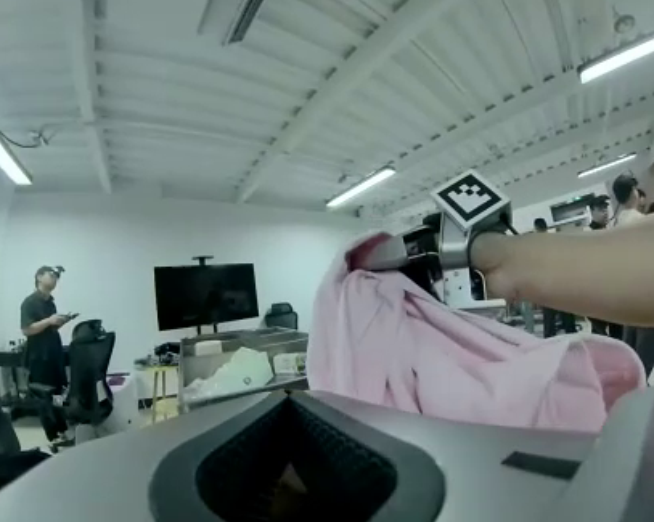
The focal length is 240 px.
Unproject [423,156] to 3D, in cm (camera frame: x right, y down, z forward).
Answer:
(129.3, -136.4, 302.9)

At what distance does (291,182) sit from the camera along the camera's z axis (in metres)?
3.518

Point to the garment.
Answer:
(439, 350)

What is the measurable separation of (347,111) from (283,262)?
2358mm

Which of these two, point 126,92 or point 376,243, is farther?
point 126,92

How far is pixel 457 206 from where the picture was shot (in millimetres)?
244

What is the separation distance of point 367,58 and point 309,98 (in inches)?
27.16

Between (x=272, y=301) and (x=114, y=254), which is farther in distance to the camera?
(x=272, y=301)

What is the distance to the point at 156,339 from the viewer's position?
2.428m

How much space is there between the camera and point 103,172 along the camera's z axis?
186.9 cm

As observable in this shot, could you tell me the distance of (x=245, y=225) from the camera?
3.479 m

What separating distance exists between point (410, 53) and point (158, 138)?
2427mm

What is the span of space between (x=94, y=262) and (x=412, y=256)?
11.015ft

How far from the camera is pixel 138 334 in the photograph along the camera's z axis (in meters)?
2.304

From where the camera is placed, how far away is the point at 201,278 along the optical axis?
2.536 m

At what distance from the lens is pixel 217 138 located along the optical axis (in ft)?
7.292

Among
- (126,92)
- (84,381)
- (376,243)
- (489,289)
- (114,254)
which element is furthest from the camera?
(114,254)

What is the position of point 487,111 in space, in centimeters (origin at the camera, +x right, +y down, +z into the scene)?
(187.4, -167.6, 233.0)
